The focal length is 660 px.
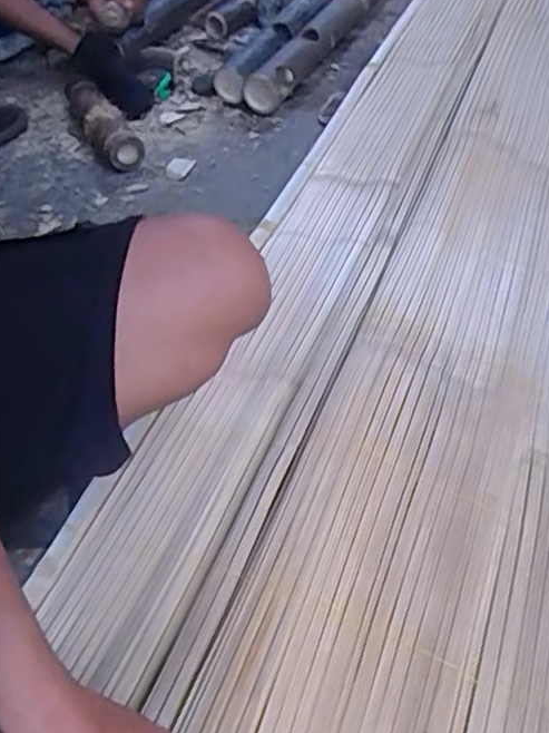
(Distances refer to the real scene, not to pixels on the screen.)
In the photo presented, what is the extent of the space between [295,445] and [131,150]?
83.0 centimetres

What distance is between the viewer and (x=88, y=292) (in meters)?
0.466

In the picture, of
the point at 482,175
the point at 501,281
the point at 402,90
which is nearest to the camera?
the point at 501,281

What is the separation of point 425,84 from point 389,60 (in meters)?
0.100

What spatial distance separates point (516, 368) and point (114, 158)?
886mm

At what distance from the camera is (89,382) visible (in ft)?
1.576

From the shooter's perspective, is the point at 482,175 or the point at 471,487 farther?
the point at 482,175

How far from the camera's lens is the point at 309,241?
1012 millimetres

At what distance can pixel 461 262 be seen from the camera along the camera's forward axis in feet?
2.873

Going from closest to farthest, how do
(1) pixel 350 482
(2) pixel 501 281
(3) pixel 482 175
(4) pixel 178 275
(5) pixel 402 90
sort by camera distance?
1. (4) pixel 178 275
2. (1) pixel 350 482
3. (2) pixel 501 281
4. (3) pixel 482 175
5. (5) pixel 402 90

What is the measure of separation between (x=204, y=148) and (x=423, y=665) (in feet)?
3.533

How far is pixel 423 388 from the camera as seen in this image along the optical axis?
27.42 inches

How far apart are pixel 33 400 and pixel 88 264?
0.110 metres

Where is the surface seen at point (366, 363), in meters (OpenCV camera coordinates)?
(0.102, -0.003, 0.722)

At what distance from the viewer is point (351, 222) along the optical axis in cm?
100.6

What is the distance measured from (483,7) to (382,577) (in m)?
1.481

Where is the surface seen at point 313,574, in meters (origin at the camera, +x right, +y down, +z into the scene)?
(0.035, 0.184, 0.583)

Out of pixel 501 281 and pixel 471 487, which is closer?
pixel 471 487

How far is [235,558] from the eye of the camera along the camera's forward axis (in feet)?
2.002

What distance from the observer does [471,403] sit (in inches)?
27.70

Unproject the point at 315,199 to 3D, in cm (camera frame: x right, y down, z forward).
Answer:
(6.8, -27.5, 107.7)

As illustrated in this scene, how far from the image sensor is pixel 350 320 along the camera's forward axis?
830 millimetres
